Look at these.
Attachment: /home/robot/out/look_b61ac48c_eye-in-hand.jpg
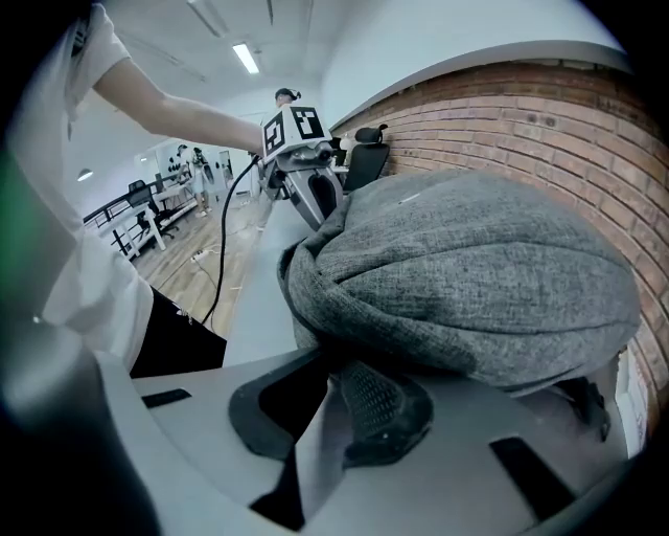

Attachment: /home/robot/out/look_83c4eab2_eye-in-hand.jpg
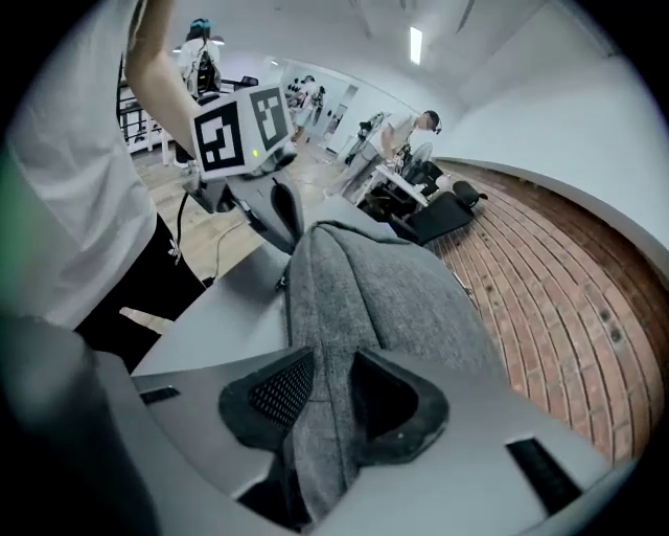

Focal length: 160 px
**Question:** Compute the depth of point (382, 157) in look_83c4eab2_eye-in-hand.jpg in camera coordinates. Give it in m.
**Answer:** 1.46m

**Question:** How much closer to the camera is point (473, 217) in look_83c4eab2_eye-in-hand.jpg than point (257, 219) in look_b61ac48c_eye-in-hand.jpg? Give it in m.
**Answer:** 1.54m

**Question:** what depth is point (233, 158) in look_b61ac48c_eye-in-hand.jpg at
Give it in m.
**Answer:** 3.06m

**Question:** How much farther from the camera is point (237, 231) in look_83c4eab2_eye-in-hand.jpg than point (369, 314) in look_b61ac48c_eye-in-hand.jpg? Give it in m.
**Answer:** 1.04m

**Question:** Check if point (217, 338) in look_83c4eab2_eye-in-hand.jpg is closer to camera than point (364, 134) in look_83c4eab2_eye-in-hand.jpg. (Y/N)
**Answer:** Y

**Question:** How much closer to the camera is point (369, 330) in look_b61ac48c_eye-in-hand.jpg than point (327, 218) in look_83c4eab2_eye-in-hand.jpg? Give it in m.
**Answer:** 0.33m

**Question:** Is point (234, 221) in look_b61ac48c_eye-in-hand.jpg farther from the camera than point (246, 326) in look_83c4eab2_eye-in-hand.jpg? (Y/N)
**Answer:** Y

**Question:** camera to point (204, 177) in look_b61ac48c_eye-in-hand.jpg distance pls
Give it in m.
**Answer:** 2.77m

